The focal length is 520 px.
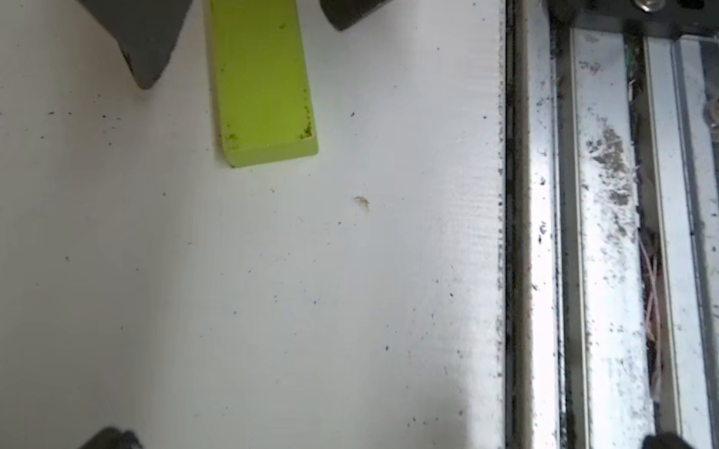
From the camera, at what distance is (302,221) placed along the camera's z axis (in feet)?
0.57

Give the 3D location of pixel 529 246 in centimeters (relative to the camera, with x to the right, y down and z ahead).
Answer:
(5.8, 0.6, 17.3)

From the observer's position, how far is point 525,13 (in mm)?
190

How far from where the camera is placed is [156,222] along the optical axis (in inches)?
6.71

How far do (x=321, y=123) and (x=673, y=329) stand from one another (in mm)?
134

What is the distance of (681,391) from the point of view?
0.16m

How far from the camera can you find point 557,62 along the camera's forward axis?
0.19 metres

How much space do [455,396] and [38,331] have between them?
126mm

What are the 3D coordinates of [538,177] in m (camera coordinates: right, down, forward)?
(0.063, -0.016, 0.177)

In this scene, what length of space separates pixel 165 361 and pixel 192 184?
0.05 metres

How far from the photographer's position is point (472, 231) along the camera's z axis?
17.4cm

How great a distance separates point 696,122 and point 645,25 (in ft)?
0.13

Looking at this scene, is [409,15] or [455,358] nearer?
[455,358]

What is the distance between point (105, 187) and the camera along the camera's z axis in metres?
0.17

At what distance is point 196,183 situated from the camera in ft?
0.57

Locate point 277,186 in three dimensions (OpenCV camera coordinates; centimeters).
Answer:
(-2.7, -1.3, 17.4)

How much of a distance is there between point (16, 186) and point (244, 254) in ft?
0.24

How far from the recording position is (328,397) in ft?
0.54

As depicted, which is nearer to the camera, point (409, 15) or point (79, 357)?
point (79, 357)
